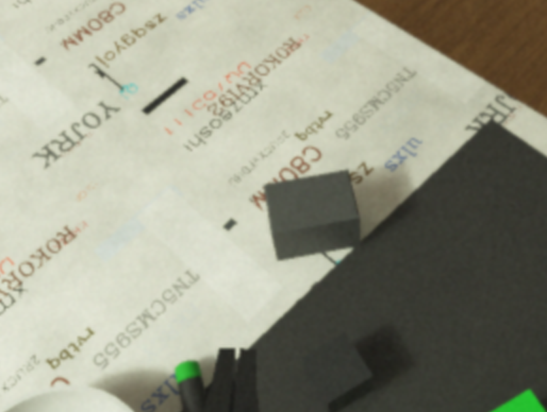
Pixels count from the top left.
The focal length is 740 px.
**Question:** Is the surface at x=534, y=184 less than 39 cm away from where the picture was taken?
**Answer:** no

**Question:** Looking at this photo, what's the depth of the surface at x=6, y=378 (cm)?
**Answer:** 48.4 cm

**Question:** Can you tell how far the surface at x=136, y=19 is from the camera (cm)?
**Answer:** 62.8 cm

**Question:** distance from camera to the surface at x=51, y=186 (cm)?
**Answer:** 55.3 cm

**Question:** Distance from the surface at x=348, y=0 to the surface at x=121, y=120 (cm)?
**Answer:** 21.3 cm

